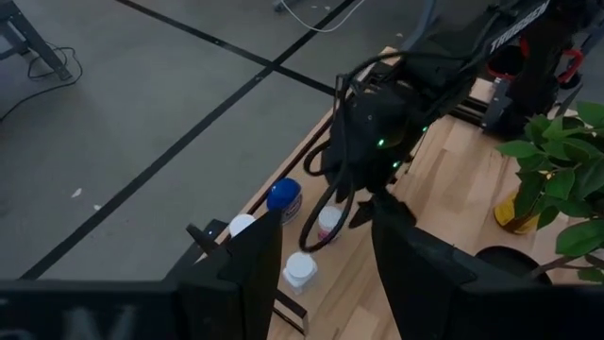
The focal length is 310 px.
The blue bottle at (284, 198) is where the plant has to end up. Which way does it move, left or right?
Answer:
left
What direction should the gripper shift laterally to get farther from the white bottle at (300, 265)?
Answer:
right
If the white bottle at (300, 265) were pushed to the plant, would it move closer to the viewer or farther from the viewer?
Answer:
closer
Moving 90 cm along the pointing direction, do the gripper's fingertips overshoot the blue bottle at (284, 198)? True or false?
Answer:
True.
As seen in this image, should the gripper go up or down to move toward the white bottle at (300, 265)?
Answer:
down
